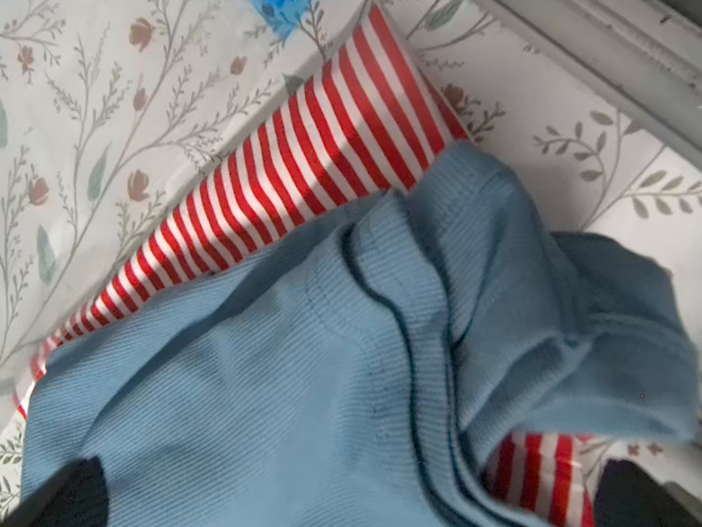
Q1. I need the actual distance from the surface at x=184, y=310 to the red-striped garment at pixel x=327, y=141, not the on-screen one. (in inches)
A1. ~3.4 inches

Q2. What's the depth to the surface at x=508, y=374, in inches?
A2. ~6.3 inches

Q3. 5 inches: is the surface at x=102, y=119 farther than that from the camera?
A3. Yes

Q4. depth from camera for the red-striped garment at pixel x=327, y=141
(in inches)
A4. ~8.2 inches

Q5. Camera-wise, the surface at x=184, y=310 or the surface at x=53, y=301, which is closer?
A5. The surface at x=184, y=310

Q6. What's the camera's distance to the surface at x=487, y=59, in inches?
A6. ~8.1 inches

